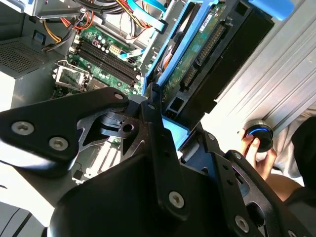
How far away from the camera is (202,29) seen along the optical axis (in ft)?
0.40

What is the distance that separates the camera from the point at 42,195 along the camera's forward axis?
2.42 inches

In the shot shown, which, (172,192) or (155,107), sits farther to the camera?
(155,107)

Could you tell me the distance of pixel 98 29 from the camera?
39.1 centimetres

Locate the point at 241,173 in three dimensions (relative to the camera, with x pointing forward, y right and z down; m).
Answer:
(0.109, 0.047, 0.032)

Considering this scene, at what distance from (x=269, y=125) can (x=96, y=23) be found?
1.473 ft

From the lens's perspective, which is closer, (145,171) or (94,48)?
(145,171)

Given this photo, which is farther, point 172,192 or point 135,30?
point 135,30

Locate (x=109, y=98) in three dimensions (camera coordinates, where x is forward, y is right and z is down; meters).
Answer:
(0.105, -0.026, -0.010)

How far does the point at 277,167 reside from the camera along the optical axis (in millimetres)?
776

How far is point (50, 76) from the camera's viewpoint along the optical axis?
40.9 cm

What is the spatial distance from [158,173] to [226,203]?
0.095 ft

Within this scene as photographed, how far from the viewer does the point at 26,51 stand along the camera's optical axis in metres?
0.37

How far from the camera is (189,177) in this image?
0.287 feet

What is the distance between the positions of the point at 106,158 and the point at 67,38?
280 millimetres

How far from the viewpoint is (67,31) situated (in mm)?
397

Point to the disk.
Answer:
[197, 54]

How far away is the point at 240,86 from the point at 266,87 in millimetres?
56
